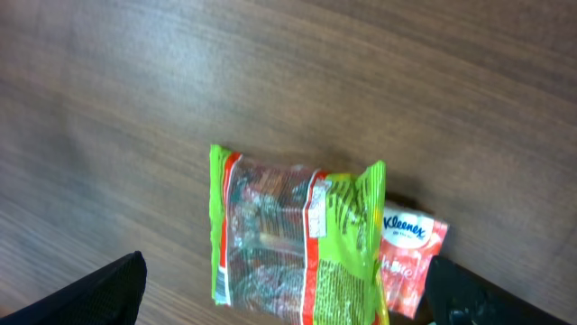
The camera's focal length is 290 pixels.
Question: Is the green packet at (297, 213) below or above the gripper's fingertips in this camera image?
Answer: above

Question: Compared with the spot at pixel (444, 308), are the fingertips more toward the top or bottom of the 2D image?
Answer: top

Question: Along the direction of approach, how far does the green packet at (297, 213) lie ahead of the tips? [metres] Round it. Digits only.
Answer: 0.10

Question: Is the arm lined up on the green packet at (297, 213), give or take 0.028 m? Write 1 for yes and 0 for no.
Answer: 0

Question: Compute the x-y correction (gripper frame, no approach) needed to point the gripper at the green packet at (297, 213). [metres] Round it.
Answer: right by 0.01, down by 0.04

